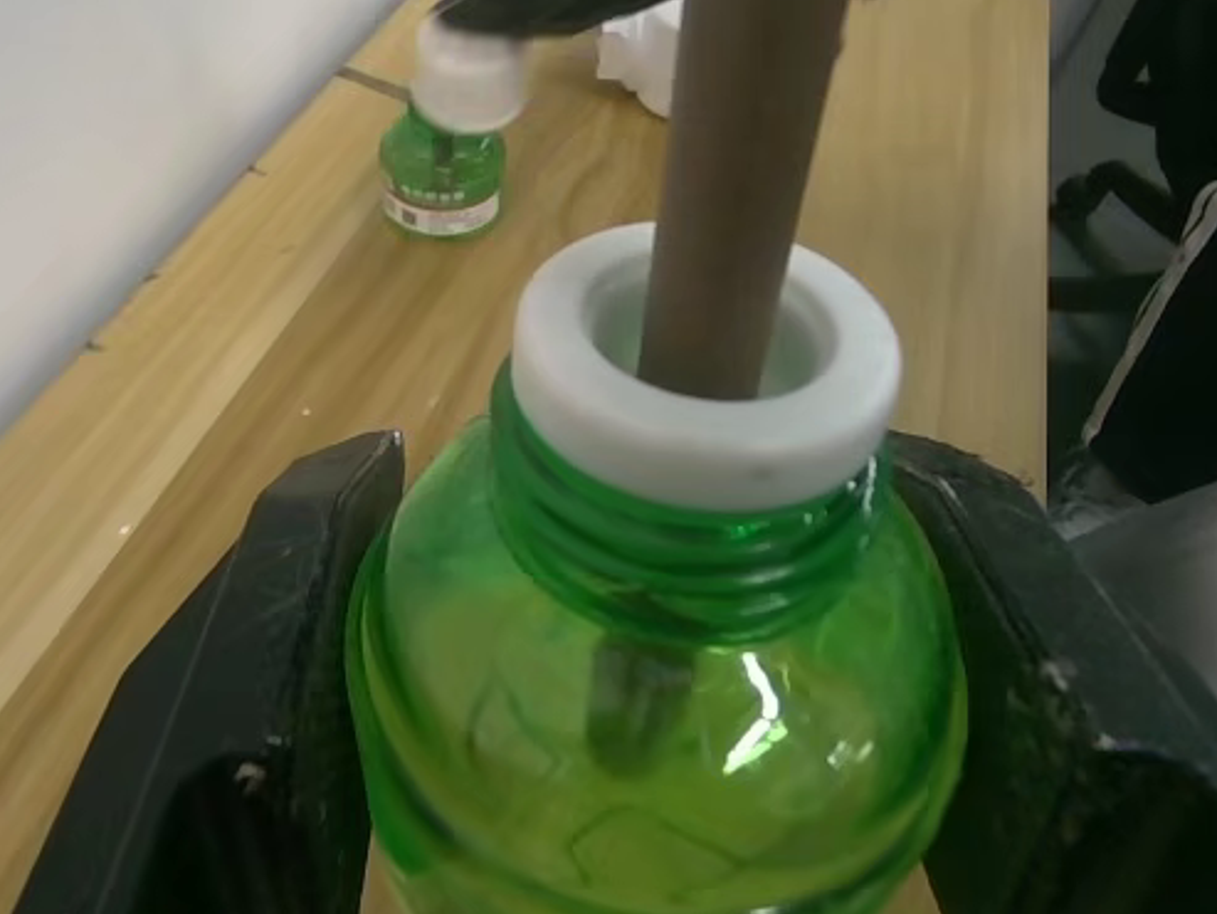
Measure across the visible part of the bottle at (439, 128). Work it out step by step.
Real size ≈ 3.4 cm
Opposite edges: (401, 120), (505, 143)
Size in the image = sqrt((505 - 401)^2 + (143 - 120)^2) = 107 px
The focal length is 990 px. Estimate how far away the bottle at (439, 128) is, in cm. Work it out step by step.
Distance from the camera = focal length * real size / size in the image = 990 * 3.4 / 107 = 31.5 cm
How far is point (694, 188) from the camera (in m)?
0.057
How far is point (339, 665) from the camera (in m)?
0.068
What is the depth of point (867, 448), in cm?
6.2
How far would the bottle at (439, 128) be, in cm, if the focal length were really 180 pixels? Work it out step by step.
Distance from the camera = focal length * real size / size in the image = 180 * 3.4 / 107 = 5.7 cm
